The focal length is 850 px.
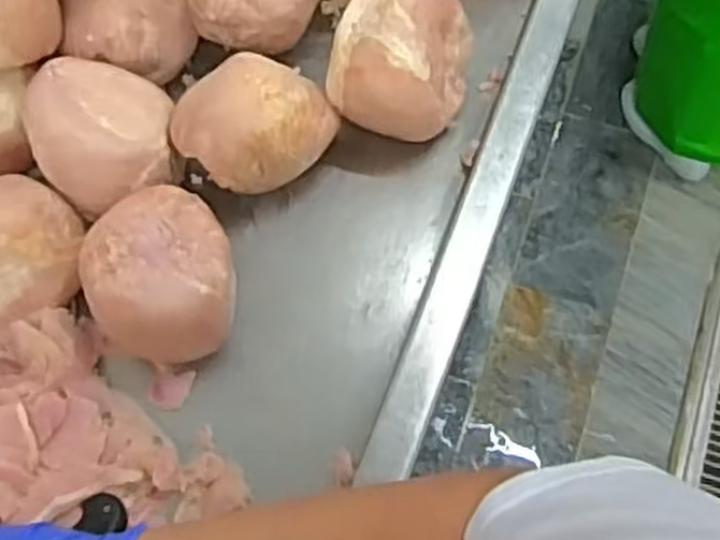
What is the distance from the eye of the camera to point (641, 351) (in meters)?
1.554

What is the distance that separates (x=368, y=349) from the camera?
692mm

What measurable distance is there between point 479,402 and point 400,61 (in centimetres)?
94.3

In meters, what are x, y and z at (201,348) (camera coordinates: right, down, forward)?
(-0.127, 0.063, 0.676)

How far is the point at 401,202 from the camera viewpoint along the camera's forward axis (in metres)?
0.757

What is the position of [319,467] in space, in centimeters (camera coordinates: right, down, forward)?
(-3.1, 15.3, 65.6)

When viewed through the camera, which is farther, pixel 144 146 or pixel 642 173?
pixel 642 173

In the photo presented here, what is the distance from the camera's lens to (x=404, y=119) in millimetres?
718

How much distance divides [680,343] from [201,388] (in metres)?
1.129

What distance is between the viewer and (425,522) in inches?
16.97

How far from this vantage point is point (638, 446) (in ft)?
4.861

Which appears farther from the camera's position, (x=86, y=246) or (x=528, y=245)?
(x=528, y=245)

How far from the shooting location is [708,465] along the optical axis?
1.521 m

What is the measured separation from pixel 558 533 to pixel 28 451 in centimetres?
44.6

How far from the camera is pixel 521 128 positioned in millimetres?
729

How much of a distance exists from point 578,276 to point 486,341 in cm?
22.6

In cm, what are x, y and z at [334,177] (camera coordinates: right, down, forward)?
(-2.3, -8.2, 75.9)

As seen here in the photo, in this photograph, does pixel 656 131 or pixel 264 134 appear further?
pixel 656 131

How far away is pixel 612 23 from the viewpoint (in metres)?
1.863

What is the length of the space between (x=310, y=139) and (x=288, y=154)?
0.023m

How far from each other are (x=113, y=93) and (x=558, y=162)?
46.15 inches
